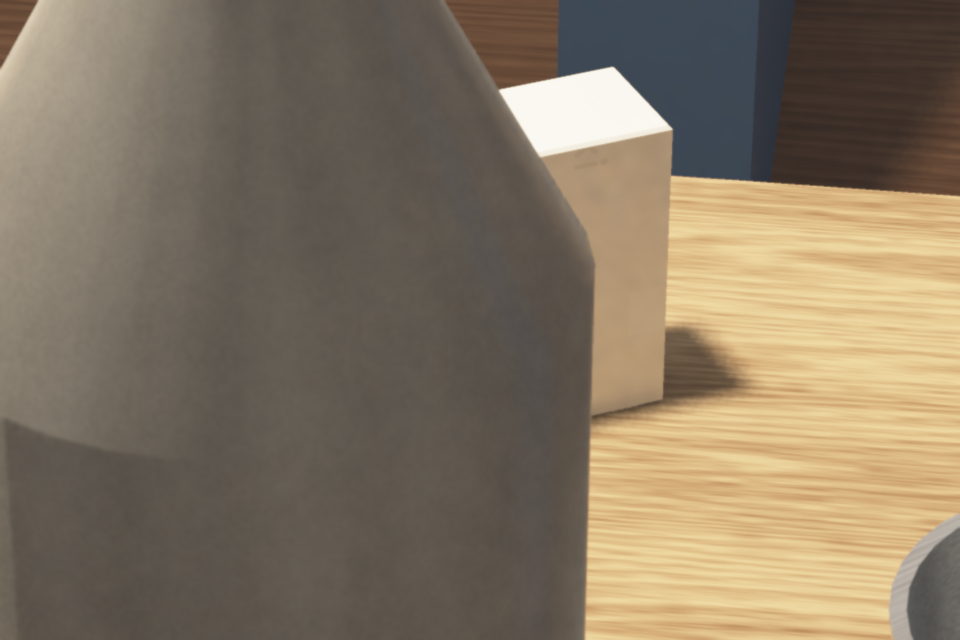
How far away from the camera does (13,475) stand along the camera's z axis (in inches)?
19.44

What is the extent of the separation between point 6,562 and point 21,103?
56 millimetres

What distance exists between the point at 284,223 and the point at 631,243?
1.365ft

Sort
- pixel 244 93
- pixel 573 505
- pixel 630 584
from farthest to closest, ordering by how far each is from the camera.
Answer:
pixel 630 584
pixel 573 505
pixel 244 93

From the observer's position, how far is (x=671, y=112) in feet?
6.472

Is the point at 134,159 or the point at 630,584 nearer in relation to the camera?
the point at 134,159

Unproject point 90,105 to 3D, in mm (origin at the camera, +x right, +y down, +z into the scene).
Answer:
(-46, -25, 484)

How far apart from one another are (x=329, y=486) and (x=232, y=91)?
48 millimetres

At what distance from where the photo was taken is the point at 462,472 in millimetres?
494

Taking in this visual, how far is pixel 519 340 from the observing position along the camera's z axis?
49.7cm

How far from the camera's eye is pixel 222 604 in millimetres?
493

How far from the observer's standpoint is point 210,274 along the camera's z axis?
48.0cm

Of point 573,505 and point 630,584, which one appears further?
point 630,584

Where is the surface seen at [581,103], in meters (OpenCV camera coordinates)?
(0.022, -0.047, 0.890)

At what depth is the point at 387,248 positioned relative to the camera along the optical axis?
485 millimetres

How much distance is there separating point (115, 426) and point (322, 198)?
1.43 inches

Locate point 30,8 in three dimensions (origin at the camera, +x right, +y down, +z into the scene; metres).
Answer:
(-0.264, -0.183, 2.420)

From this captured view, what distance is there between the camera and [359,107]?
0.483 meters

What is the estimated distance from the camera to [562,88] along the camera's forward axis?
895 millimetres

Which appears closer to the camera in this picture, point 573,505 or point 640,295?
point 573,505

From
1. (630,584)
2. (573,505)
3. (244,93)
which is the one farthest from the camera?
(630,584)

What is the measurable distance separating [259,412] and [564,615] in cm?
6.4

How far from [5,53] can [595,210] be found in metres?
1.523
